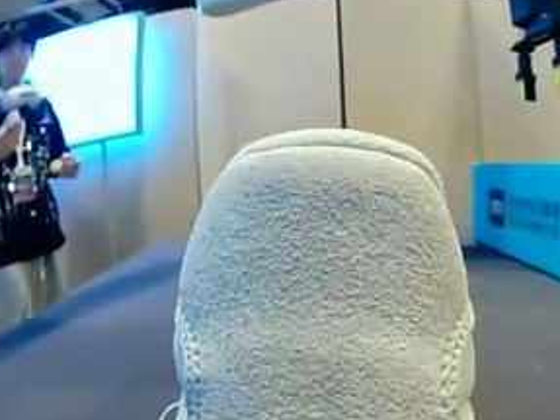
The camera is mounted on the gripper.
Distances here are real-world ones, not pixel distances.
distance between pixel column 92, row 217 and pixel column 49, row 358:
179.5 centimeters
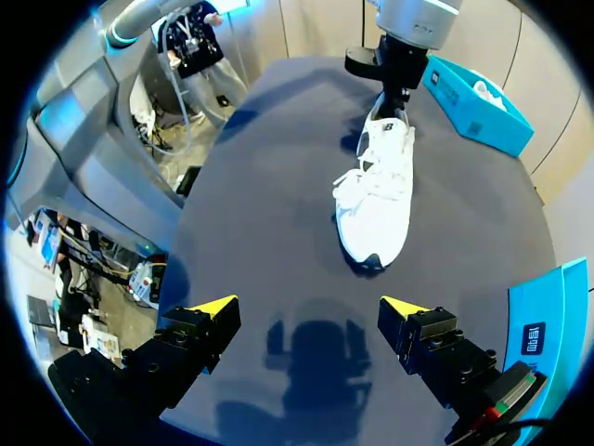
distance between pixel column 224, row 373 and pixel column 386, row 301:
26.3 centimeters
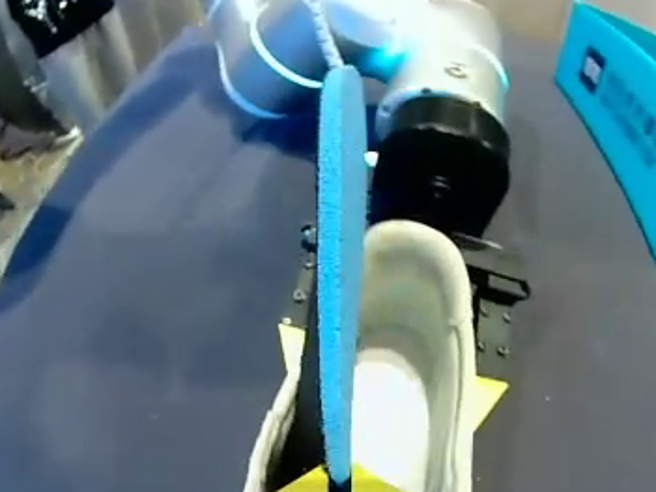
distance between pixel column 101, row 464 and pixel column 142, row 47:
191.1 centimeters
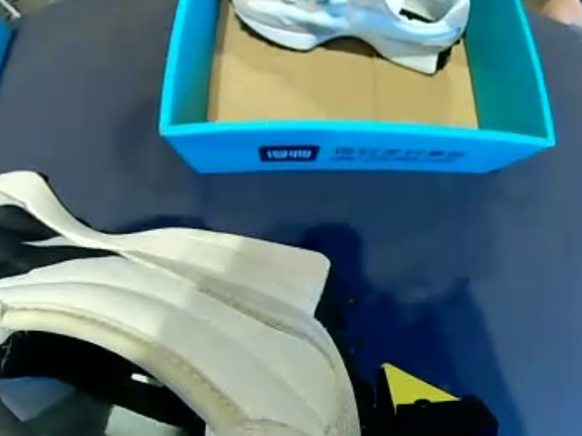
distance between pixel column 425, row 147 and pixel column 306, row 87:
17.7 centimeters
